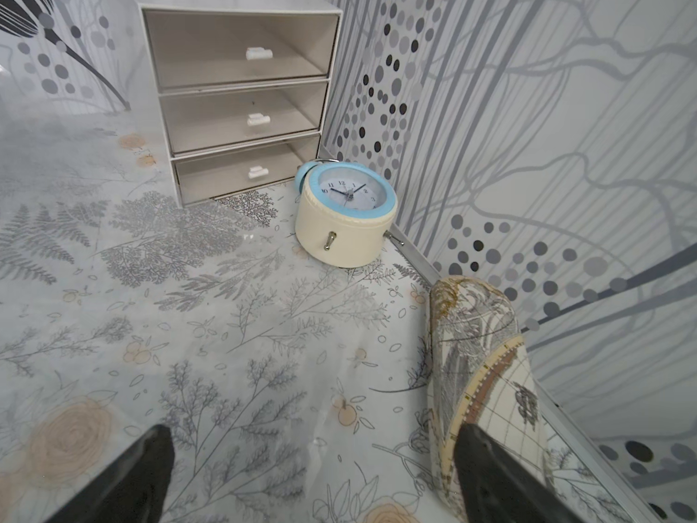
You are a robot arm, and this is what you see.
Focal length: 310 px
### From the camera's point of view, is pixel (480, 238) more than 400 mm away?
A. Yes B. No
B

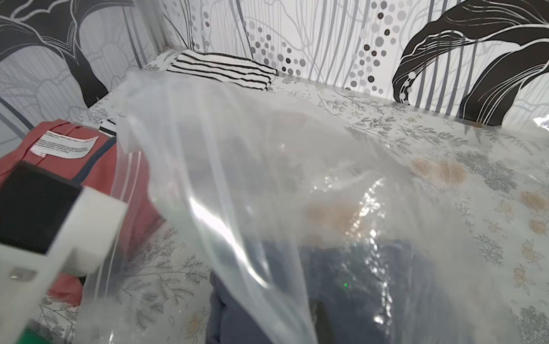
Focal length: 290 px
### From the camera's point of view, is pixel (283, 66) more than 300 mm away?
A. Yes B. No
A

